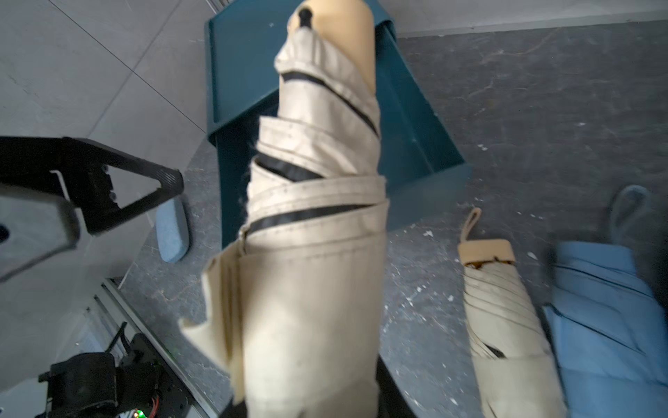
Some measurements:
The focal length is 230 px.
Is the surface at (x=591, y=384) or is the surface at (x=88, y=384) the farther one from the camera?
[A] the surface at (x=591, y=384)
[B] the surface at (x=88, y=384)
[B]
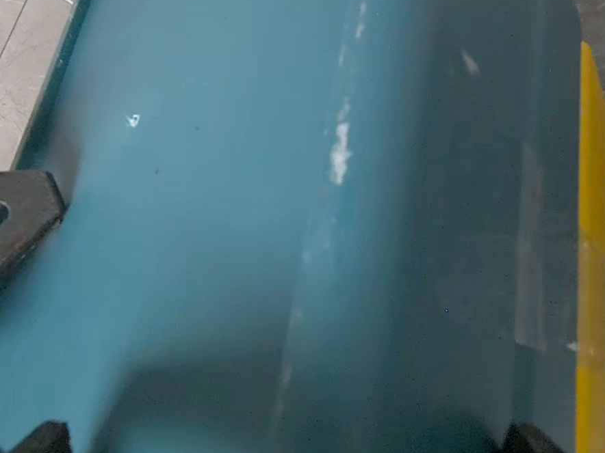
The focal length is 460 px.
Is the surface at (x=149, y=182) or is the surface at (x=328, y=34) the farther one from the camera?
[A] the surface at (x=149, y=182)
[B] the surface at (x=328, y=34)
[A]
